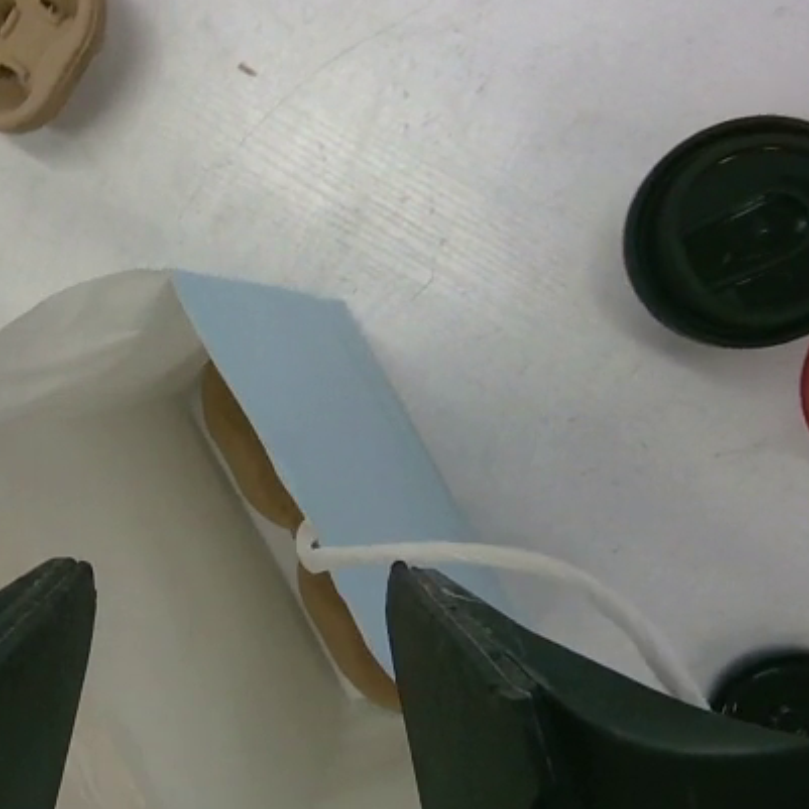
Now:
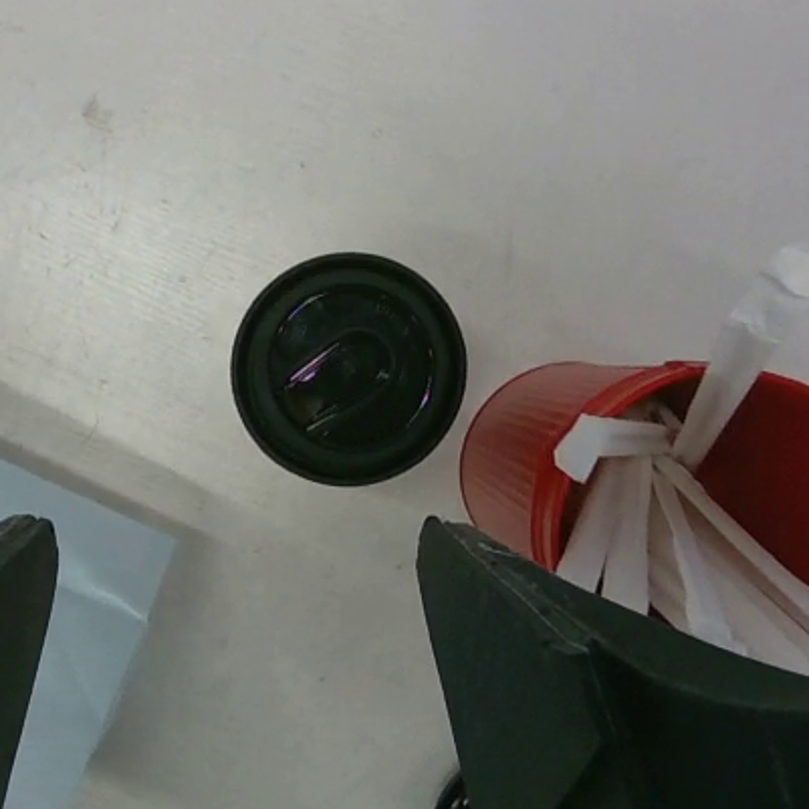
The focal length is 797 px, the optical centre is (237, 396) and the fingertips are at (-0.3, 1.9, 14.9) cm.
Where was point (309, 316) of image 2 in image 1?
[726, 174]
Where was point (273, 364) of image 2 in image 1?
[685, 218]
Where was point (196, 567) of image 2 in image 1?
[508, 427]
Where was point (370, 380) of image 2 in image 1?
[784, 240]
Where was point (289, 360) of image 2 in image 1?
[701, 215]
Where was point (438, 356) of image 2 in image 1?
out of view
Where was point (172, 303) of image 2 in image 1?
[527, 170]
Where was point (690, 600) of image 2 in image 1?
out of view
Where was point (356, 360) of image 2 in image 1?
[769, 220]
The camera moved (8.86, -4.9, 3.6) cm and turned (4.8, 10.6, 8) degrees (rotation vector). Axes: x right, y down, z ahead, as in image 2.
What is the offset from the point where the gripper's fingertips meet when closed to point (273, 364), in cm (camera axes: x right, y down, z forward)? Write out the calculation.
Same point in image 1: (685, 218)
Lens distortion: small
Without the rotation = (685, 218) rotated by (-4.8, -10.6, -8) degrees = (481, 253)
Shift in x = 481 − 273 = 208 px
Pixels from centre = 481 − 237 = 244 px
Depth = (focal length × move right − pixels from centre × move ahead) ÷ shift = (797 × 8.86 − 244 × 3.6) ÷ 208 = (7061.42 − 878.4) ÷ 208 = 6183.02 ÷ 208 = 29.7 cm
Right of the camera = (x − centre x) × depth ÷ focal length = (273 − 237) × 29.7 ÷ 797 = 1.3 cm
Down from the camera = (y − centre y) × depth ÷ focal length = (364 − 396) × 29.7 ÷ 797 = -1.2 cm
From the fingertips = (right, down, depth) − fingertips = (1.3, -1.2, 29.7) − (-0.3, 1.9, 14.9) = (1.6, -3.1, 14.8) cm
Is that point where the fingertips would close? no
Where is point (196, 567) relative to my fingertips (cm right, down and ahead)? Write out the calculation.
Same point in image 1: (508, 427)
Lens distortion: small
Without the rotation = (508, 427) rotated by (-4.8, -10.6, -8) degrees = (359, 465)
Shift in x = 359 − 196 = 163 px
Pixels from centre = 359 − 237 = 122 px
Depth = (focal length × move right − pixels from centre × move ahead) ÷ shift = (797 × 8.86 − 122 × 3.6) ÷ 163 = (7061.42 − 439.2) ÷ 163 = 6622.22 ÷ 163 = 40.6 cm
Right of the camera = (x − centre x) × depth ÷ focal length = (196 − 237) × 40.6 ÷ 797 = -2.1 cm
Down from the camera = (y − centre y) × depth ÷ focal length = (567 − 396) × 40.6 ÷ 797 = 8.7 cm
From the fingertips = (right, down, depth) − fingertips = (-2.1, 8.7, 40.6) − (-0.3, 1.9, 14.9) = (-1.8, 6.8, 25.7) cm
Is that point where the fingertips would close? no
